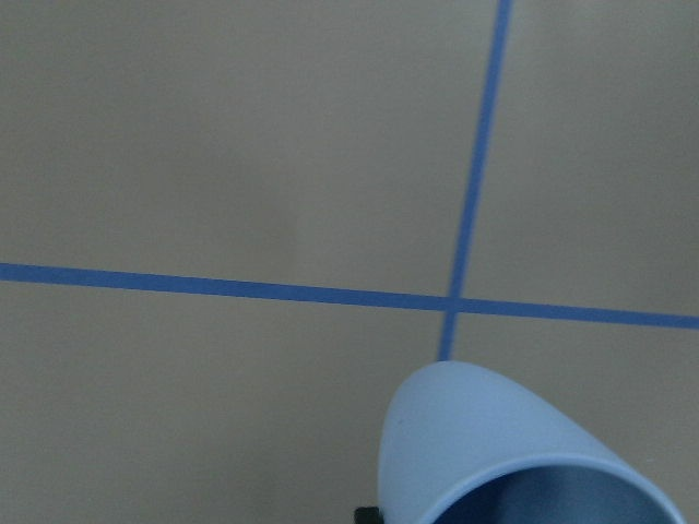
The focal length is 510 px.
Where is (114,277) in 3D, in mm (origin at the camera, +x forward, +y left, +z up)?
(292, 135, -7)

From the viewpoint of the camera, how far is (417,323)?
0.333m

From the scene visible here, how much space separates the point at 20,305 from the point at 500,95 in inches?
12.29

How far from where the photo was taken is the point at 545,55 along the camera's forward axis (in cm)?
32.5

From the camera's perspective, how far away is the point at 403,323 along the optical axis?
0.331 m

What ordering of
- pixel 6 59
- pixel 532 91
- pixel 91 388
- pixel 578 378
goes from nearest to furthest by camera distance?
pixel 6 59 < pixel 91 388 < pixel 532 91 < pixel 578 378

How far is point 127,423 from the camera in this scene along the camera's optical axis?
0.305m

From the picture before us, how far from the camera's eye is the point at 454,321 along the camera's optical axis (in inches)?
13.31

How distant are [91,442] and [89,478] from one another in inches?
0.91

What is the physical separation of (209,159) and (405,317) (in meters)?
0.156

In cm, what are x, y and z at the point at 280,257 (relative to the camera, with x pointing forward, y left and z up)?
(30.9, 4.3, 0.5)

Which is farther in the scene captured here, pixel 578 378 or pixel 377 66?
pixel 578 378

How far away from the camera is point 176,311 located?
30.2 centimetres

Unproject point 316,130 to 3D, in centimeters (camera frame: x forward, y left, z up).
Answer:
(30.3, 2.0, 8.0)

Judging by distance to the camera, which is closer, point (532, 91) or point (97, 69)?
point (97, 69)

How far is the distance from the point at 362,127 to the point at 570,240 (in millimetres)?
163

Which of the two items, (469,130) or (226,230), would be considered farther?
(469,130)

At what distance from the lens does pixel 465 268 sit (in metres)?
0.335

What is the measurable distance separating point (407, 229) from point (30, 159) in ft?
0.718

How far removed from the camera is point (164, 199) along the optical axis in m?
0.292

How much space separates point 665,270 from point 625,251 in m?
0.038

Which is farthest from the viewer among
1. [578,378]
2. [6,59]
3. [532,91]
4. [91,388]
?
[578,378]

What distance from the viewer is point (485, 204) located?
1.087ft
